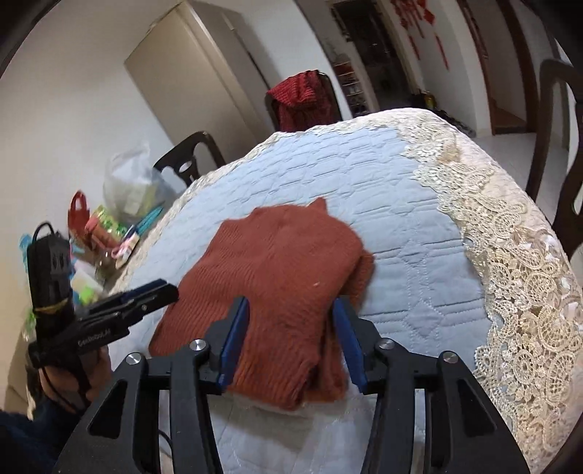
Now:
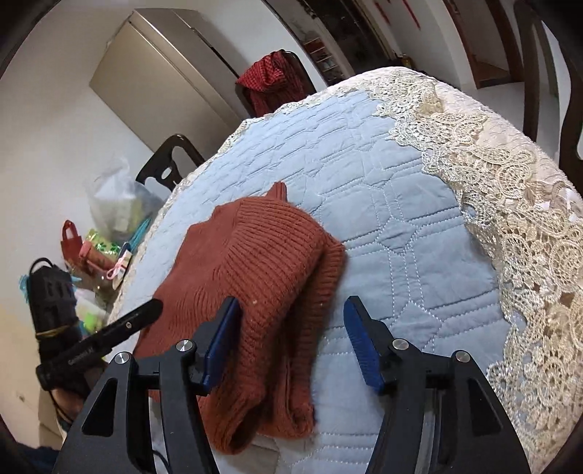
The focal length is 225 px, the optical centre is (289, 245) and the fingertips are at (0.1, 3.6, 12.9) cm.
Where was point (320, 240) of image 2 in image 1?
[359, 249]
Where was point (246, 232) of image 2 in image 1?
[293, 233]
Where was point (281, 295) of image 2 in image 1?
[328, 286]
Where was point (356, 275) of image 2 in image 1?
[382, 278]
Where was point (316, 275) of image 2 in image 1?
[355, 274]
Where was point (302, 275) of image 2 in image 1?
[347, 272]
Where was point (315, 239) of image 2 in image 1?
[357, 247]
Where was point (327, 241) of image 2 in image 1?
[363, 251]
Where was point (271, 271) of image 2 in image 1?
[321, 265]
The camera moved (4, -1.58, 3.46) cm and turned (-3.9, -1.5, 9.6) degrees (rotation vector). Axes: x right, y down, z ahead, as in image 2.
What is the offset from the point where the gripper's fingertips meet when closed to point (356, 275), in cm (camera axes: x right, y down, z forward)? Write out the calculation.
Same point in image 1: (382, 278)
Lens distortion: too large to triangulate
Estimated depth ≈ 13.2 cm
Right of the camera ≈ 4.1 cm
Down from the camera ≈ 1.8 cm
From the fingertips = (right, down, depth) - fingertips = (4.1, 1.8, 13.2) - (0.1, 3.6, 12.9) = (4.0, -1.8, 0.3) cm
Between the fingers? maybe
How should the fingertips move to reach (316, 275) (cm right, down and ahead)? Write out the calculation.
Same point in image 1: (355, 274)
Lens distortion: small
Corrected for the turn = (355, 274) rotated by (3.9, 1.5, -9.6) degrees = (364, 247)
Parallax in x = 364 - 316 = 48 px
Pixels from centre = 364 - 289 = 75 px
Depth = (focal length · move right - pixels from centre · move ahead) / parallax = (225 · 4 - 75 · 3.46) / 48 = (900 - 259.5) / 48 = 640.5 / 48 = 13.3 cm
Right of the camera = (x - centre x) · depth / focal length = (316 - 289) · 13.3 / 225 = 1.6 cm
Down from the camera = (y - centre y) · depth / focal length = (275 - 245) · 13.3 / 225 = 1.8 cm
From the fingertips = (right, down, depth) - fingertips = (1.6, 1.8, 13.3) - (0.1, 3.6, 12.9) = (1.5, -1.8, 0.4) cm
Between the fingers? maybe
